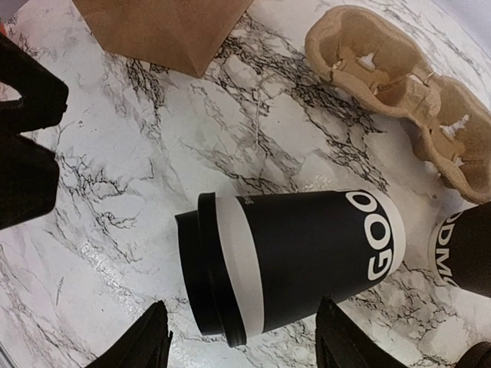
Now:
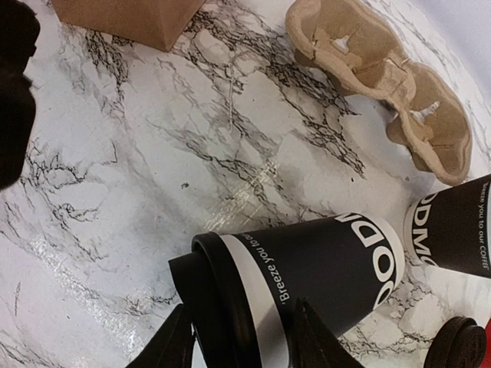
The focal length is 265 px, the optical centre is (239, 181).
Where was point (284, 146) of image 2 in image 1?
[307, 165]
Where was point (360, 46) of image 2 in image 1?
[385, 62]
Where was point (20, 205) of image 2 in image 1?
[68, 211]
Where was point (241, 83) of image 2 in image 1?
[267, 106]
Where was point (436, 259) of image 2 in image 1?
[457, 280]
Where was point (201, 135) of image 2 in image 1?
[229, 155]
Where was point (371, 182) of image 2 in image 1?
[395, 200]
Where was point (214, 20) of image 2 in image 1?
[242, 45]
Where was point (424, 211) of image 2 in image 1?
[448, 231]
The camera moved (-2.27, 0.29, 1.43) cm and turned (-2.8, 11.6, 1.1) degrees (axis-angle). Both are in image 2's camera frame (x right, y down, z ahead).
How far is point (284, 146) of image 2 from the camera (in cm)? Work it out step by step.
Same point in image 1: (307, 165)
Lens distortion: small
With the camera's turn undone = (307, 165) rotated by (2.8, -11.6, -1.1) degrees = (252, 152)
Disparity in x = 252 - 284 = -32 px
Pixels from centre = 252 - 239 = 13 px
Depth = (focal length * move right - pixels from centre * move ahead) / disparity = (265 * (-2.27) - 13 * 1.43) / (-32) = (-601.55 - 18.59) / (-32) = -620.14 / (-32) = 19.4 cm
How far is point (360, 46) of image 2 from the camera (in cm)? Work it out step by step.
Same point in image 1: (385, 62)
Lens distortion: too large to triangulate
Depth: about 21.2 cm
